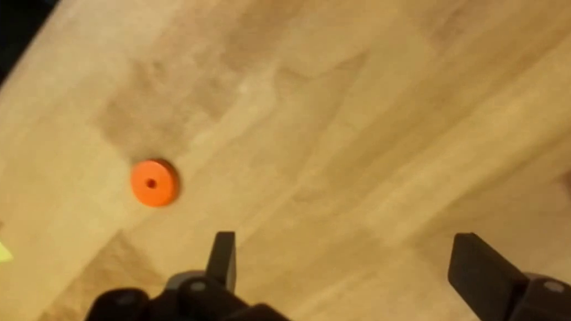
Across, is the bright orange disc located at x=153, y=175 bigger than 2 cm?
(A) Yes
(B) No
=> (A)
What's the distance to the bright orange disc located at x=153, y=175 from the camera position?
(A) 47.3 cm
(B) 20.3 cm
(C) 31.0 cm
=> (C)
